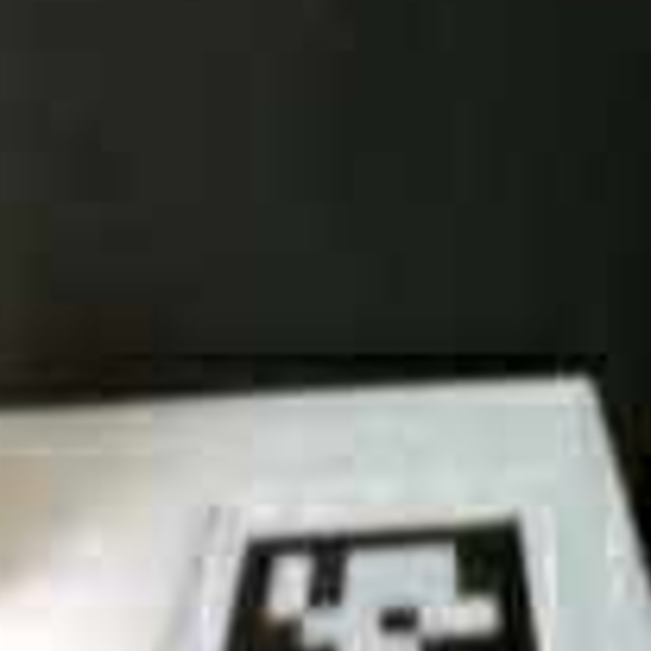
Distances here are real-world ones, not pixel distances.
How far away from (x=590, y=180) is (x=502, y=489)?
33mm

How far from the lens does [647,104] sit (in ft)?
0.281

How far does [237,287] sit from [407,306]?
1.5 centimetres

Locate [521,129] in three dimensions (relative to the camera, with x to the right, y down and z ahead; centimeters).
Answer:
(1.7, -1.0, 8.7)

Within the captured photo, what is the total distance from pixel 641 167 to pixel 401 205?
22 millimetres

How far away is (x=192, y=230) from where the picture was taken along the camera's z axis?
9.2 centimetres

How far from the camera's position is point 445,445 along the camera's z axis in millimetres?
64

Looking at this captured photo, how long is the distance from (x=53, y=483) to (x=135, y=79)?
0.030m

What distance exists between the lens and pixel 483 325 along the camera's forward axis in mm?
91

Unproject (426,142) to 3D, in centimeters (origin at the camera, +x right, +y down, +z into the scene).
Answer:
(0.9, -0.9, 8.8)

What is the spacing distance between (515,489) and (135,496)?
23mm

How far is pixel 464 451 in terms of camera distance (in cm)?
6.3

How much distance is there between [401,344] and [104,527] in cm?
3.6

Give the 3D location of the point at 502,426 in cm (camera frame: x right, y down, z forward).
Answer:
(1.2, 0.4, 6.5)

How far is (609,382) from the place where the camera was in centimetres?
9.0

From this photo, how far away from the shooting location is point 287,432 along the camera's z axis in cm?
6.7

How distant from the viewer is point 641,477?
0.300 ft

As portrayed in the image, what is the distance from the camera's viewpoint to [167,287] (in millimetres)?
93
